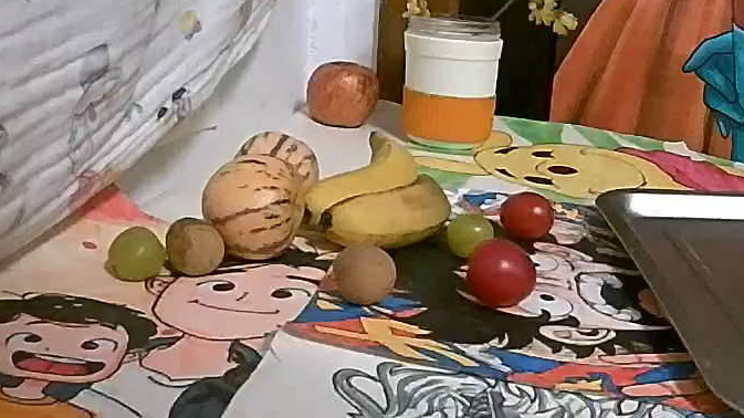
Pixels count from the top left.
Tap the red cherry tomato located at (502, 275) on its right side, camera view. Does the red cherry tomato located at (502, 275) end up closer or farther, relative to the green grape located at (134, 255)?
A) farther
B) closer
B) closer
Would the red cherry tomato located at (502, 275) appear on the left or right if this photo were shown unmirrored?
A) left
B) right
B) right
